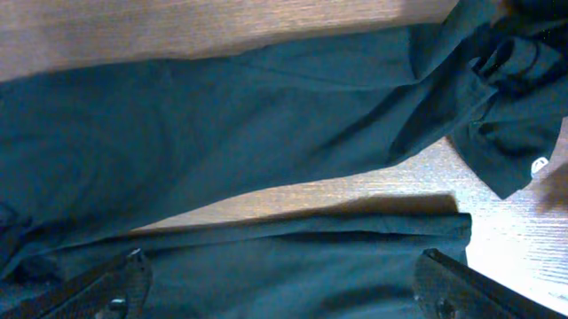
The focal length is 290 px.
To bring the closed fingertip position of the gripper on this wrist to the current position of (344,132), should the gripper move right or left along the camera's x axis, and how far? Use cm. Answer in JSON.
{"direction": "right", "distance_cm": 5.5}

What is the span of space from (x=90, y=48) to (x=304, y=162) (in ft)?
0.772

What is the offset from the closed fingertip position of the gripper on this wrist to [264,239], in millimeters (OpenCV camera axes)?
(-16, 42, 177)

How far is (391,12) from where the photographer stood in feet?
0.763

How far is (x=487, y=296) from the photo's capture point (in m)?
0.064

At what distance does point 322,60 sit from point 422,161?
0.120 m

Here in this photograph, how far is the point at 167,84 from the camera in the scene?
0.267 m

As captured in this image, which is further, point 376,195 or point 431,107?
point 376,195

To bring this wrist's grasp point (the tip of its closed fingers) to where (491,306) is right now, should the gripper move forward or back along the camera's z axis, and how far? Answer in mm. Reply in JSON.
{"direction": "back", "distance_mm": 32}

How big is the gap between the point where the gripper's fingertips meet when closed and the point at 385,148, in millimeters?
177

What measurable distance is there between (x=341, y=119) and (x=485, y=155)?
11.6cm

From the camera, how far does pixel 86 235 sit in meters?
0.299

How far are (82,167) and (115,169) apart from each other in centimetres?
3.8

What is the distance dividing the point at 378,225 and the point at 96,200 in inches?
11.05

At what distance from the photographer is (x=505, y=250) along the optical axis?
0.800ft

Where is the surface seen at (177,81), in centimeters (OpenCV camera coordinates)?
(-9.6, -7.2, 26.5)

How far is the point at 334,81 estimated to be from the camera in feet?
0.798

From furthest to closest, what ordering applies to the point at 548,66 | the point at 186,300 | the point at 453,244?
the point at 186,300 > the point at 453,244 > the point at 548,66

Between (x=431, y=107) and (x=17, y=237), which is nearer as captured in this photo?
(x=431, y=107)

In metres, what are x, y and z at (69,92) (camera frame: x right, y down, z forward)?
(-0.212, -0.066, 0.285)

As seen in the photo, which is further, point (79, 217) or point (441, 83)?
point (79, 217)

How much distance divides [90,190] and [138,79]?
0.128m

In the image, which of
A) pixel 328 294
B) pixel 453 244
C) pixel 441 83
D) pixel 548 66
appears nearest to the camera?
pixel 548 66

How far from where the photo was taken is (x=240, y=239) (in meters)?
0.275

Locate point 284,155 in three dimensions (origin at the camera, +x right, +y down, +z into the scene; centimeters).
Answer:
(0.3, -0.3, 26.0)

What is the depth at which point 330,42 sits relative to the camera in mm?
240

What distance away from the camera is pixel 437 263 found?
8.3 centimetres
